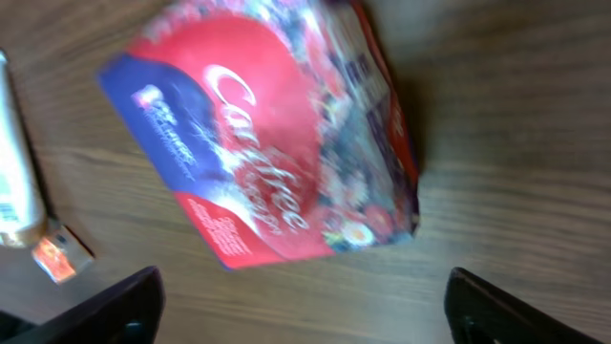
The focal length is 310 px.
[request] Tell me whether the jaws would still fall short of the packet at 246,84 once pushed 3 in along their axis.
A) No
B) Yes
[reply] A
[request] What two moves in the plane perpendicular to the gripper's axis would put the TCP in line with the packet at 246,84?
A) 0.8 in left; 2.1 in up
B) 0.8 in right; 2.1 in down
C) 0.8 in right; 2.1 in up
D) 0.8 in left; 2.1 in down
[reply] A
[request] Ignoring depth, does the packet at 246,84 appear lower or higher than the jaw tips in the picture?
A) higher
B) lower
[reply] A
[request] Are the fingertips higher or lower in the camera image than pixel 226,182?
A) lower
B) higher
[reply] A
